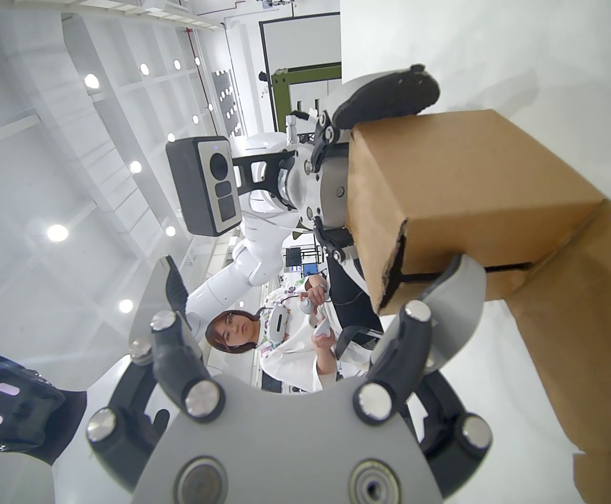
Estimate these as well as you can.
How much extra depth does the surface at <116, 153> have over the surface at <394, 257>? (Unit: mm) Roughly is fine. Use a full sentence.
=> The distance from the camera to the surface at <116, 153> exceeds that to the surface at <394, 257> by 4103 millimeters.
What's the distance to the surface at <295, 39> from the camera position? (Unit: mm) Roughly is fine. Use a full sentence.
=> Measured from the camera, the surface at <295, 39> is 1142 millimeters away.
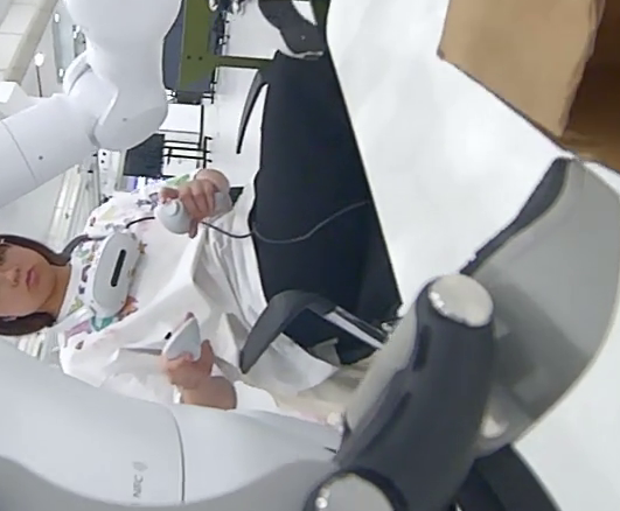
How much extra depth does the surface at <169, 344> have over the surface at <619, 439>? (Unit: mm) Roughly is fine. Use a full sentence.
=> The distance from the camera to the surface at <169, 344> exceeds that to the surface at <619, 439> by 720 millimeters.
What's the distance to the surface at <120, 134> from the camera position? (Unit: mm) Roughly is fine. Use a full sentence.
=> Measured from the camera, the surface at <120, 134> is 593 millimeters away.
